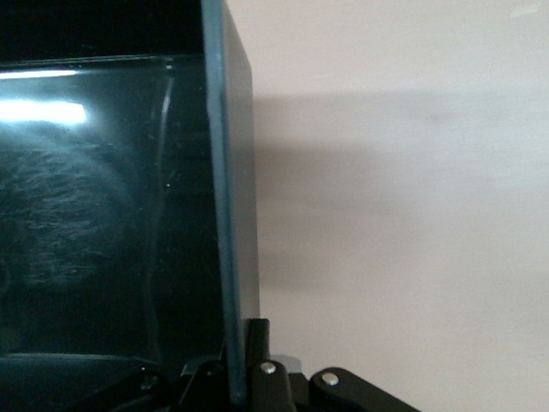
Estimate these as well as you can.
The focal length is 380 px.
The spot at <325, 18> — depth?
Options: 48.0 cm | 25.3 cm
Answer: 25.3 cm
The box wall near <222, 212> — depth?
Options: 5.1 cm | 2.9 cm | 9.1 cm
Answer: 9.1 cm
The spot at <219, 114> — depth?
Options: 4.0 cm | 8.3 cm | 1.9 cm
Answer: 8.3 cm
